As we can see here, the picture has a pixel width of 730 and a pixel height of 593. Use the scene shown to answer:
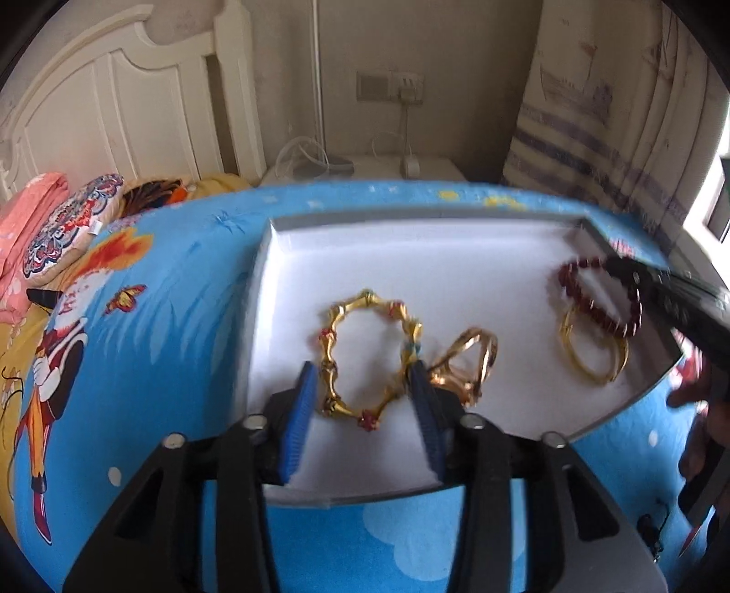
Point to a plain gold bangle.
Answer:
(593, 361)

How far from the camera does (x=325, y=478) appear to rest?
0.105 metres

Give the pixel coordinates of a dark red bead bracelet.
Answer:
(589, 301)

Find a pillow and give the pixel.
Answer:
(69, 228)

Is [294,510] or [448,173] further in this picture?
[448,173]

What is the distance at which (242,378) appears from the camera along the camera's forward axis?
10.5 centimetres

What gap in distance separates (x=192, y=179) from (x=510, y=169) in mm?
822

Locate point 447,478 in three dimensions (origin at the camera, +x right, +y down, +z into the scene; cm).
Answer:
(2.4, 5.1, 6.6)

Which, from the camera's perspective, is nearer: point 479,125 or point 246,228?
point 246,228

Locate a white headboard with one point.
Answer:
(114, 114)

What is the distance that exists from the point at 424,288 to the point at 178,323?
0.165 m

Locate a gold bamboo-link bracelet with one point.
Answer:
(331,379)

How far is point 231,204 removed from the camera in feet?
0.790

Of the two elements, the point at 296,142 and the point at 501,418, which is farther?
the point at 296,142

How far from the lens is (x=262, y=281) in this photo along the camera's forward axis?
0.486 feet

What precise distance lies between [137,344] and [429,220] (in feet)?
0.749

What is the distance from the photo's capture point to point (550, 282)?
7.24 inches

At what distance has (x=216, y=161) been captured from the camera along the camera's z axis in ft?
2.095

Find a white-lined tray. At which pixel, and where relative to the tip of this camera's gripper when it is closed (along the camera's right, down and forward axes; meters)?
(269,237), offset (-0.061, -0.076, 0.044)

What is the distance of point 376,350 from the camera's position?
0.148 meters

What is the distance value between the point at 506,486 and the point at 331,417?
88 millimetres

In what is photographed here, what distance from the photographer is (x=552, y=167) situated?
414 mm

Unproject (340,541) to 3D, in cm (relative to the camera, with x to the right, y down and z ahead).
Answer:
(-1.0, 10.2, 8.6)
